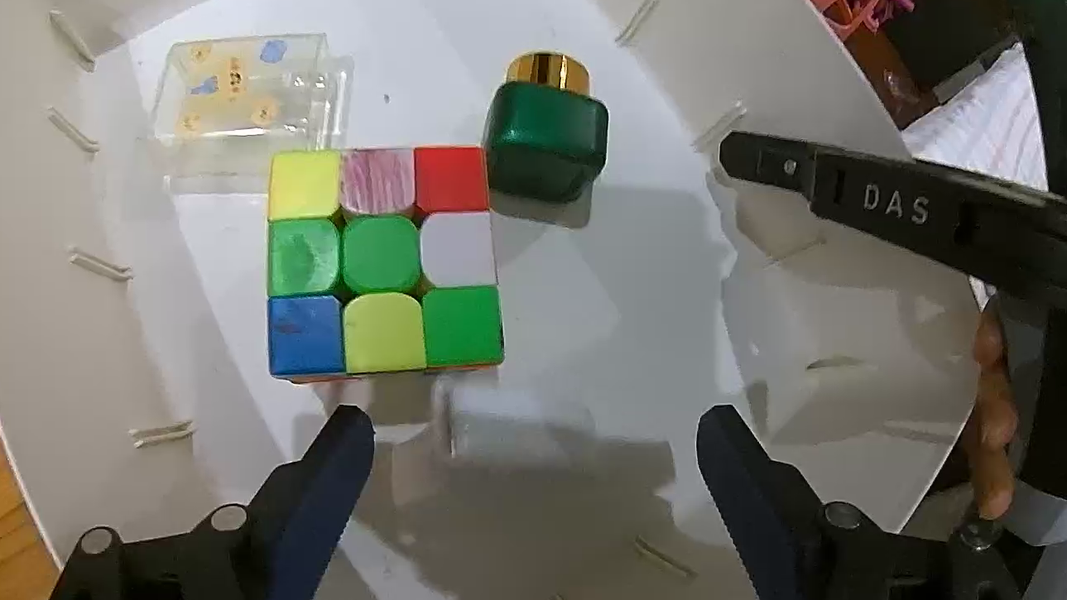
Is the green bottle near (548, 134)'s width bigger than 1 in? yes
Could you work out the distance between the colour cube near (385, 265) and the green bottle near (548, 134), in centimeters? around 6.6 cm
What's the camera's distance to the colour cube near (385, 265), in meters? around 0.112 m
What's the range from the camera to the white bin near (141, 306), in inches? around 5.4 in
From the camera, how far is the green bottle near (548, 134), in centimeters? around 14.8 cm
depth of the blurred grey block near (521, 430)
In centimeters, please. around 16.5 cm
